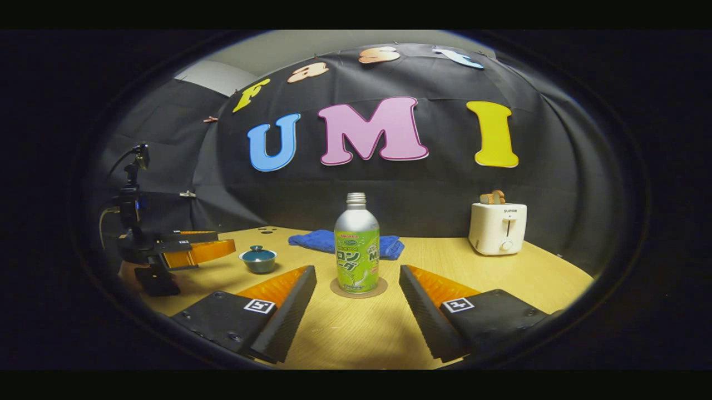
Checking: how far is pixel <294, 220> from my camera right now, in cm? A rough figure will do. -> Depth: 67 cm.
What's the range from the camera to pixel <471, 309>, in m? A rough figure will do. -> 0.06 m from the camera.
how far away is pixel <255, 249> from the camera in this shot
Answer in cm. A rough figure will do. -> It's about 31 cm away.
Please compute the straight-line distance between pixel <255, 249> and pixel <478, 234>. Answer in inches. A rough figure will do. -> Somewhere around 21 in.
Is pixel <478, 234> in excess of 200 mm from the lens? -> Yes.
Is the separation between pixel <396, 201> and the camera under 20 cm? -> No.
